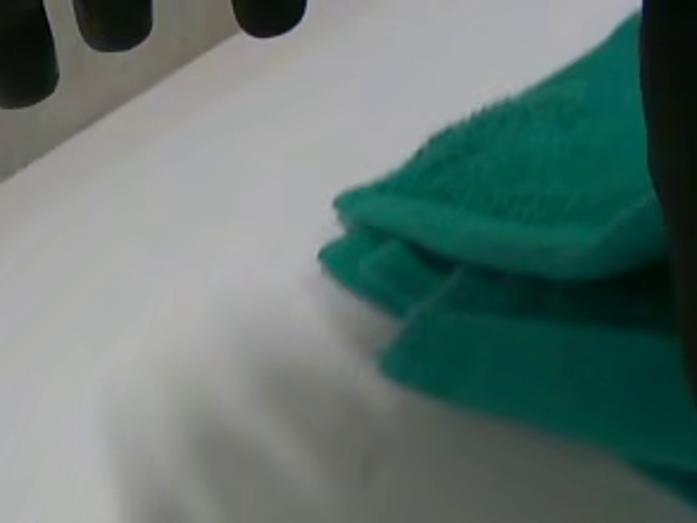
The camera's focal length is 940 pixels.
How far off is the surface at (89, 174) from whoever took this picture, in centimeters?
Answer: Roughly 55.1 centimeters
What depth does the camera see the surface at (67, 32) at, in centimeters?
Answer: Roughly 63.4 centimeters
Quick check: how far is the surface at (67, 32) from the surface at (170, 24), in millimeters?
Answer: Roughly 70 millimeters
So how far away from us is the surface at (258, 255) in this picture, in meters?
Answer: Roughly 0.343 meters
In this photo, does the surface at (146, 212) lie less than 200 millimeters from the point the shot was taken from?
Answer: No
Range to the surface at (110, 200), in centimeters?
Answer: Roughly 48.5 centimeters
